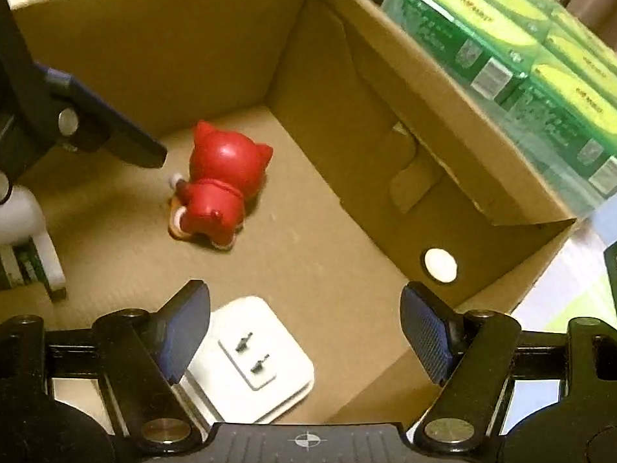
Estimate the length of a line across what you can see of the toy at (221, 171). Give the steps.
Real size ≈ 6.2 cm
Opposite edges: (191, 238), (239, 133)
Size in pixels = √((239 − 191)² + (238 − 133)²) = 115 px
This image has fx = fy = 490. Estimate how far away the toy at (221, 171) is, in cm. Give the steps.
Depth = focal length × real size ÷ size in pixels = 490 × 6.2 ÷ 115 = 26.4 cm
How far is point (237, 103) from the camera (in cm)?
33.7
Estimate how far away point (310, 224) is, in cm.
29.1
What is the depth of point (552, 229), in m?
0.213
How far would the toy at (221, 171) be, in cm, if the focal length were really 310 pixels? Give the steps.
Depth = focal length × real size ÷ size in pixels = 310 × 6.2 ÷ 115 = 16.7 cm
